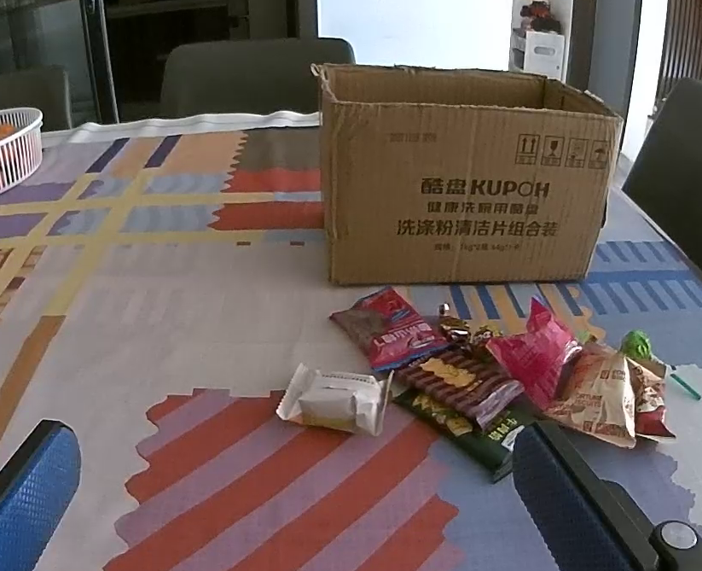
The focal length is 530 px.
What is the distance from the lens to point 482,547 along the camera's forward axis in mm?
239

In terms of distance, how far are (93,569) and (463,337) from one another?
270 millimetres

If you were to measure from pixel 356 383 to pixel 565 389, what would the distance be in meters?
0.13

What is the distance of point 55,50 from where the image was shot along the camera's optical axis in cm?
151.3

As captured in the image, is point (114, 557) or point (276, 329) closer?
point (114, 557)

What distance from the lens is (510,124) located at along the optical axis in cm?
34.9

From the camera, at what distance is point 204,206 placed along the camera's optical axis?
544 mm

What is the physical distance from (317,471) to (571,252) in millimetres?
278

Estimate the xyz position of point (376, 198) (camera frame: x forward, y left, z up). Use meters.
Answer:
(0.376, -0.019, 0.063)

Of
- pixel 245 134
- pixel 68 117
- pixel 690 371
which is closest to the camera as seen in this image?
pixel 690 371

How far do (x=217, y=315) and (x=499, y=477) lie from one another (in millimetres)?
237

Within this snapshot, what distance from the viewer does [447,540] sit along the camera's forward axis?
244mm

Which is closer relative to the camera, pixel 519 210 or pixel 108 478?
pixel 108 478

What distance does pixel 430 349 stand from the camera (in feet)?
1.13

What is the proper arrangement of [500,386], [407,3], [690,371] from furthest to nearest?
1. [407,3]
2. [690,371]
3. [500,386]

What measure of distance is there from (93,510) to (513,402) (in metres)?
0.25

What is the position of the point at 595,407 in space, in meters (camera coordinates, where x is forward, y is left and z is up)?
(0.284, -0.147, -0.072)

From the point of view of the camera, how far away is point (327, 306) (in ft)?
1.33

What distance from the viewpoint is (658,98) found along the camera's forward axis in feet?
7.43

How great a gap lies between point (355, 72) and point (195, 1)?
3129 mm

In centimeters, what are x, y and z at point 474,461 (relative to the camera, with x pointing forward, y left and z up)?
(28.6, -7.3, -10.1)

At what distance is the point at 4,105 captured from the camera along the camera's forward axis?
82.8cm

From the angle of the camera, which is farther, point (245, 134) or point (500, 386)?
point (245, 134)
